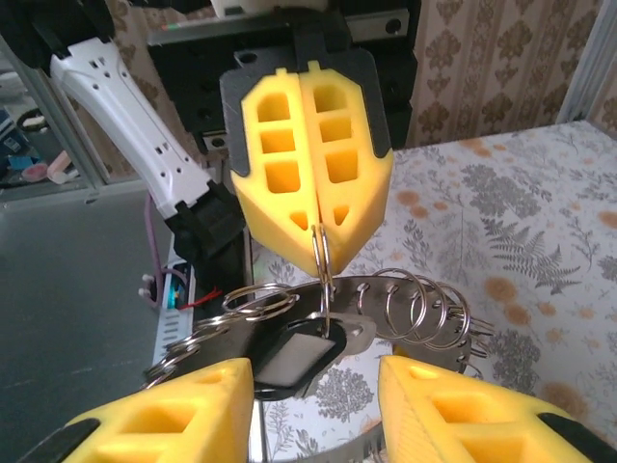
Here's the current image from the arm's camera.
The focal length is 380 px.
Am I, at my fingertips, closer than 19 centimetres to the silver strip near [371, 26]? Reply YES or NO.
YES
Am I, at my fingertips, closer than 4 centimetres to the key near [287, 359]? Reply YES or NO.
YES
